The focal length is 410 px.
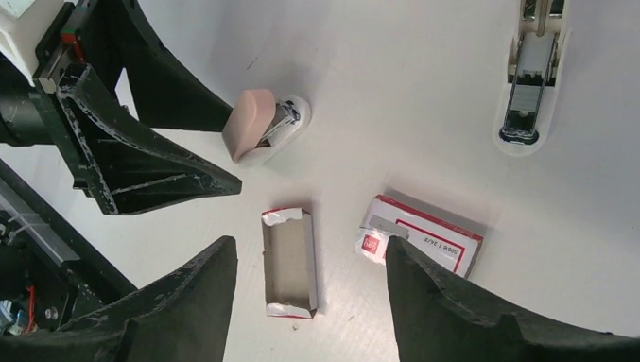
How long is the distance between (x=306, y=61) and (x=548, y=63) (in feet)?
0.52

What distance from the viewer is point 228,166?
0.33 metres

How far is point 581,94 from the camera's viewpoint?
21.2 centimetres

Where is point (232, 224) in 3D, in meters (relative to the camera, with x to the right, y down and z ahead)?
(-0.071, 0.035, 0.325)

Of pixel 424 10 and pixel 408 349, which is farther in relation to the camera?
pixel 424 10

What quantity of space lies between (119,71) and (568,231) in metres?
0.28

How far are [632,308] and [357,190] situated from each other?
0.520ft

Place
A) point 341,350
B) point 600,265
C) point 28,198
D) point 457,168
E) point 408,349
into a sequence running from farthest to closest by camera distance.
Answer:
point 28,198 > point 341,350 > point 457,168 > point 600,265 > point 408,349

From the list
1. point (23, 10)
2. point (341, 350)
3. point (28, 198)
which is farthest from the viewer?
point (28, 198)

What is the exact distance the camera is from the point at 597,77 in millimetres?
210

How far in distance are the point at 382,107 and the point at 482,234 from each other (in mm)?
101

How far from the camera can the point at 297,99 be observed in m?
0.30

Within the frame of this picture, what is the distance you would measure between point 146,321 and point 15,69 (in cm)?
21.6

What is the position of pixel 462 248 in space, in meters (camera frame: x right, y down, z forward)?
(0.078, 0.037, 0.223)

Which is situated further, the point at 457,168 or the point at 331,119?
the point at 331,119

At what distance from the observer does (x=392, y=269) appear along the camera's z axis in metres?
0.14

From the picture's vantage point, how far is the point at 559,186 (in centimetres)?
21.4

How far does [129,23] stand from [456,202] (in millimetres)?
222

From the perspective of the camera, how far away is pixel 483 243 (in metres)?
0.23

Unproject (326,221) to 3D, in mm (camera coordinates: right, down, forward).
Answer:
(4, 28, 282)

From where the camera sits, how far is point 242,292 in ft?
1.03

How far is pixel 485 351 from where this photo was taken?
64 millimetres

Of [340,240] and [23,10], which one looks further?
[340,240]
